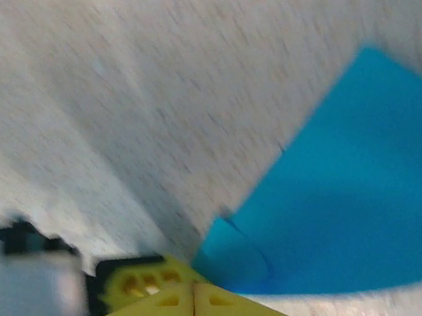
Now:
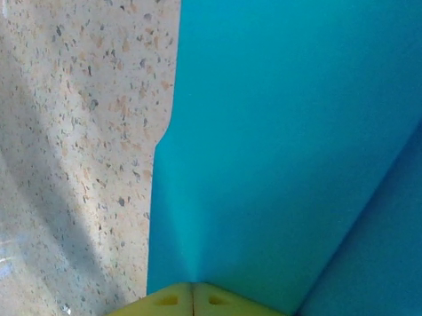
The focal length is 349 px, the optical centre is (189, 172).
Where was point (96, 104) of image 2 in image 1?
[189, 171]
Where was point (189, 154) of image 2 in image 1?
[258, 222]
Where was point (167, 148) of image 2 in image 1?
[243, 215]
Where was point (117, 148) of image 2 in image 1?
[202, 202]
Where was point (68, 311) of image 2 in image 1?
hidden
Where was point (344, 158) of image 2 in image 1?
[337, 248]
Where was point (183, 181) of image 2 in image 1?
[251, 234]
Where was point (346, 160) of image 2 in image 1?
[338, 248]
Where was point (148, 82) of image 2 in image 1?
[236, 177]
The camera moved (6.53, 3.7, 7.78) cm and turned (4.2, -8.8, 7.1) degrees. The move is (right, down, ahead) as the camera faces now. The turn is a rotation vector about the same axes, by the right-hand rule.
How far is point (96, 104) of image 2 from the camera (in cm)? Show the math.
In image 1: (189, 171)
Lens distortion: small
Without the rotation = (189, 171) rotated by (-4.2, 8.8, -7.1) degrees = (244, 193)
Parallax in x = 244 - 96 = 148 px
Pixels from centre = 244 - 189 = 55 px
Depth = (focal length · move right - pixels from centre · move ahead) / parallax = (349 · 6.53 - 55 · 7.78) / 148 = (2278.97 - 427.9) / 148 = 1851.07 / 148 = 12.5 cm
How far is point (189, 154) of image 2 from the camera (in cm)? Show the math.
In image 1: (258, 222)
Lens distortion: small
Without the rotation = (258, 222) rotated by (-4.2, 8.8, -7.1) degrees = (325, 238)
Parallax in x = 325 - 189 = 136 px
Pixels from centre = 325 - 189 = 136 px
Depth = (focal length · move right - pixels from centre · move ahead) / parallax = (349 · 6.53 - 136 · 7.78) / 136 = (2278.97 - 1058.08) / 136 = 1220.89 / 136 = 9.0 cm
